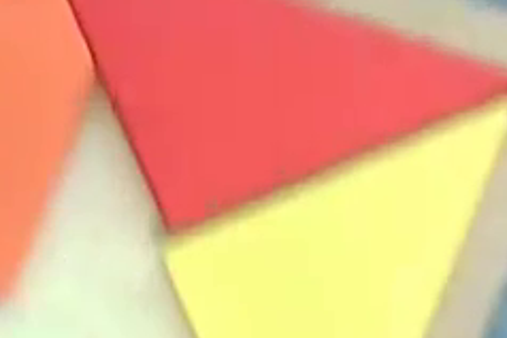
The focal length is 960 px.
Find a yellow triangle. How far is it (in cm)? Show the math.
Location: (312, 290)
Edge pixels: (189, 233), (424, 327)
Size in the image = √((424 - 189)² + (327 - 233)²) = 253 px
Physical size ≈ 4.4 cm
Depth = focal length · physical size / size in the image = 960 · 4.4 / 253 = 16.7 cm
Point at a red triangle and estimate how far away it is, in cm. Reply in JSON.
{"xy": [246, 88], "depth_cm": 17.3}
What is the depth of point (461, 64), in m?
0.169
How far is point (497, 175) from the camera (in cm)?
16.8
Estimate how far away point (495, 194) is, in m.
0.168
